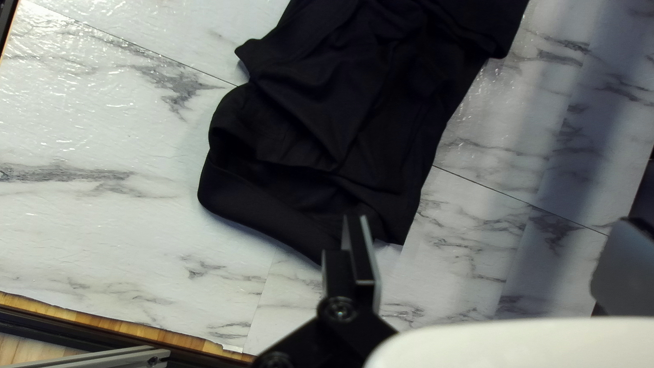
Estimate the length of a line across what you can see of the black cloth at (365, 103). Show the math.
Actual size ≈ 24.3 cm
Edge pixels: (242, 45), (439, 139)
Size in pixels = √((439 - 242)² + (139 - 45)²) = 218 px
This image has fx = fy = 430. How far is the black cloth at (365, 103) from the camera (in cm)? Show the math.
Depth = focal length · actual size / size in pixels = 430 · 24.3 / 218 = 47.9 cm
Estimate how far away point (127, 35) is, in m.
0.42
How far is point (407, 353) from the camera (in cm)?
7.3
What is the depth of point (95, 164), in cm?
42.8
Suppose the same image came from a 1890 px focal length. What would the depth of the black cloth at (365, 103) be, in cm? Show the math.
Depth = focal length · actual size / size in pixels = 1890 · 24.3 / 218 = 210.7 cm
